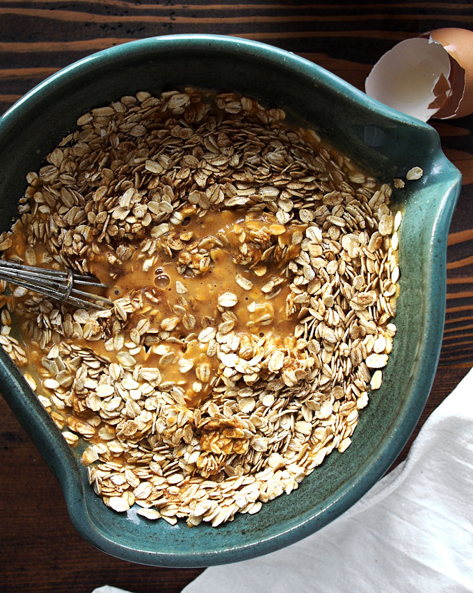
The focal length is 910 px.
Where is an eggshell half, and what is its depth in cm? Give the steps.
Pixel: (410, 76)
Opposite edges: (381, 101), (443, 49)
Size in pixels = √((443 - 381)² + (101 - 49)²) = 81 px
Physical size ≈ 4.2 cm
Depth = focal length × physical size / size in pixels = 910 × 4.2 / 81 = 47.2 cm
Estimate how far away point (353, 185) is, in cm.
43.5
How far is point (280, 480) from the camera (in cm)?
42.9
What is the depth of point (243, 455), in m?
0.438
